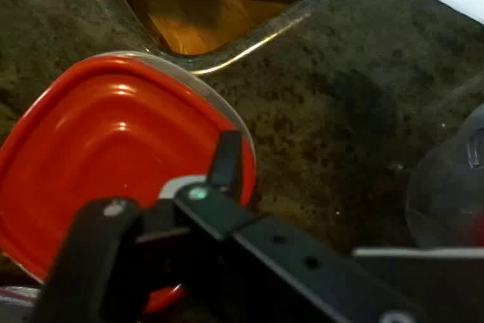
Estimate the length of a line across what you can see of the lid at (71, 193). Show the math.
True size ≈ 15.3 cm
Endpoints: (15, 260), (171, 77)
Apparent size = √((171 - 15)² + (260 - 77)²) = 240 px
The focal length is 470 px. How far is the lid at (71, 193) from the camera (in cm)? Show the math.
Depth = focal length · true size / apparent size = 470 · 15.3 / 240 = 30.0 cm
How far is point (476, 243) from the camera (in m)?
0.397
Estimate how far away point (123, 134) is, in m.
0.313
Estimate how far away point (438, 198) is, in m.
0.418
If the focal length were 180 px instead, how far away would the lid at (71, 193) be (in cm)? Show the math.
Depth = focal length · true size / apparent size = 180 · 15.3 / 240 = 11.5 cm
